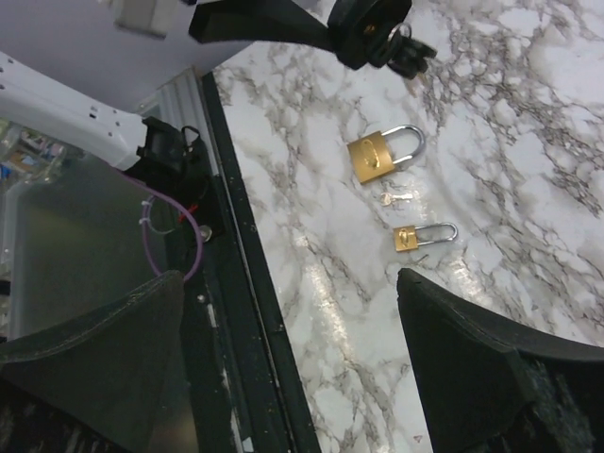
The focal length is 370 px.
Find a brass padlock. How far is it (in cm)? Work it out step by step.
Location: (370, 153)
Edges: (353, 165), (423, 134)
Size in the image = sqrt((423 - 353)^2 + (165 - 134)^2) = 77 px
Real size: about 10.1 cm
Depth = focal length * real size / size in the image = 370 * 10.1 / 77 = 48.5 cm
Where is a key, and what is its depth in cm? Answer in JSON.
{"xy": [387, 198], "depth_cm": 48.9}
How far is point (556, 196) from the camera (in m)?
0.411
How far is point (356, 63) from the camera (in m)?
0.263
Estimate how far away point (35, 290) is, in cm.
70.6
